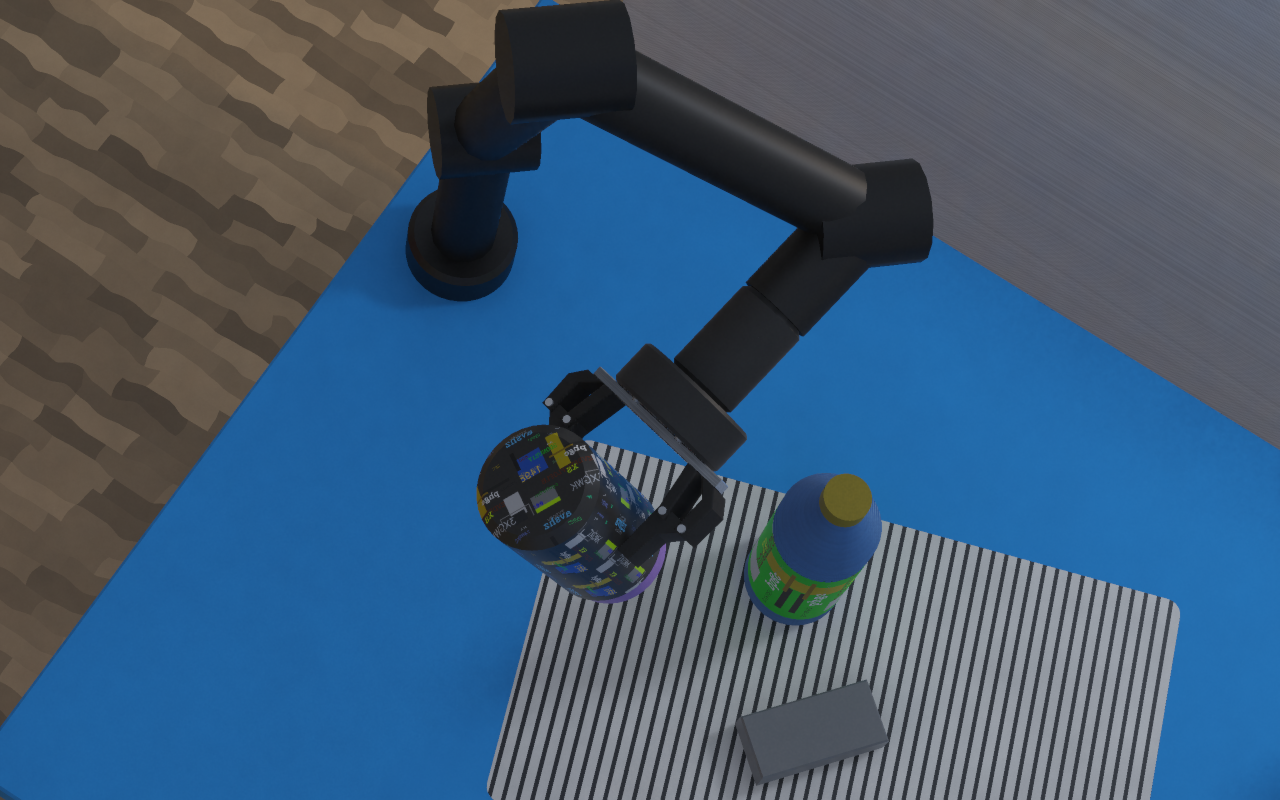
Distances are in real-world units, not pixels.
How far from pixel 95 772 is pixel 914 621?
0.539 metres

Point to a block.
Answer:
(811,732)

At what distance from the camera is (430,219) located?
1748 millimetres

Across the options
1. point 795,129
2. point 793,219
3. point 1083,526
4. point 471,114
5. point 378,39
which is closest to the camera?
point 793,219

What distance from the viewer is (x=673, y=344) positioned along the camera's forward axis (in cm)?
178.0

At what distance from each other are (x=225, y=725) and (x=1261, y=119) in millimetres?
854

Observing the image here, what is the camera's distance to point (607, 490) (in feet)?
4.466

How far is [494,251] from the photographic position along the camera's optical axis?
174.7cm

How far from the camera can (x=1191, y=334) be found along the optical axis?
2182 millimetres

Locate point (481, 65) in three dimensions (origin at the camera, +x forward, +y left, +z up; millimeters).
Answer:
(2883, 175, 369)

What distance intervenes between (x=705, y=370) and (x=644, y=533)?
9.3 cm

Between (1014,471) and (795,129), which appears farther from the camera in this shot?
(795,129)

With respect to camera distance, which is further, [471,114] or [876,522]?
[876,522]

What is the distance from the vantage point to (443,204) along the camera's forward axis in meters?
1.679

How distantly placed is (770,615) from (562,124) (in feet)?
1.242

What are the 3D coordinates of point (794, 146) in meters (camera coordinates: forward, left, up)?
(1.366, -0.081, 0.133)

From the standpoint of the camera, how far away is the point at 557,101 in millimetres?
1286

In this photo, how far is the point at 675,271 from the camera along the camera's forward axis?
179.9cm
